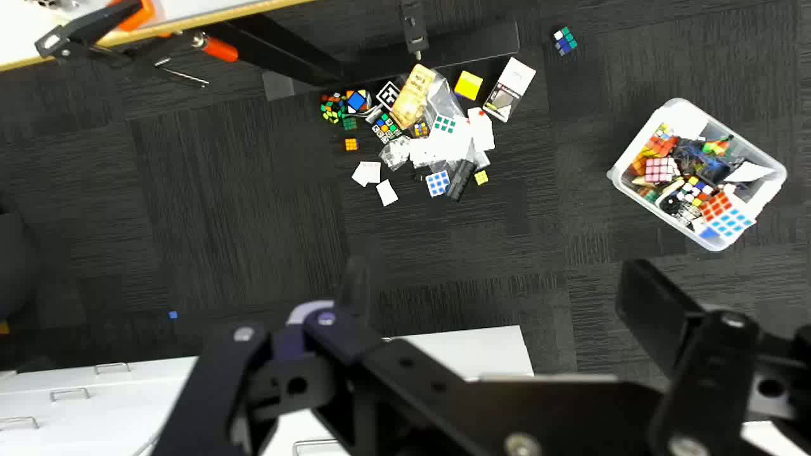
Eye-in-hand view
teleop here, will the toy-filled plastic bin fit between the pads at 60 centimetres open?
Yep.

